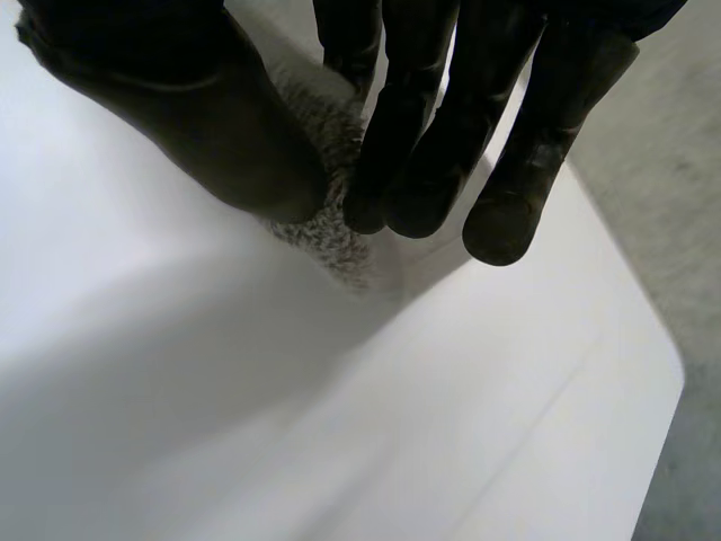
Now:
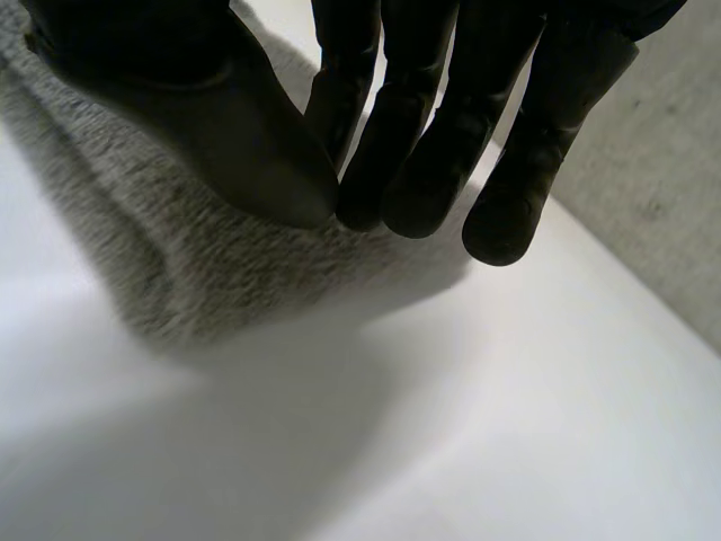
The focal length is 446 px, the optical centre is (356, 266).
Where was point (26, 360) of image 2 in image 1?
out of view
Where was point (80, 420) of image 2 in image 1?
out of view
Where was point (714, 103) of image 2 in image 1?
out of view
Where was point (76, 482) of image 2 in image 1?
out of view
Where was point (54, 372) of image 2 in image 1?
out of view
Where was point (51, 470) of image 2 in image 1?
out of view
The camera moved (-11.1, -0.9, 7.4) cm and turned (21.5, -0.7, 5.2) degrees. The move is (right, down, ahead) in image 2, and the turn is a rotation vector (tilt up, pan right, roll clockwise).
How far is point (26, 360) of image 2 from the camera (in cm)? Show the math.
Same point in image 1: out of view, so can't triangulate
Depth ≈ 10.9 cm
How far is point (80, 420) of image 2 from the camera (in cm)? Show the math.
Same point in image 1: out of view, so can't triangulate
Depth ≈ 10.6 cm
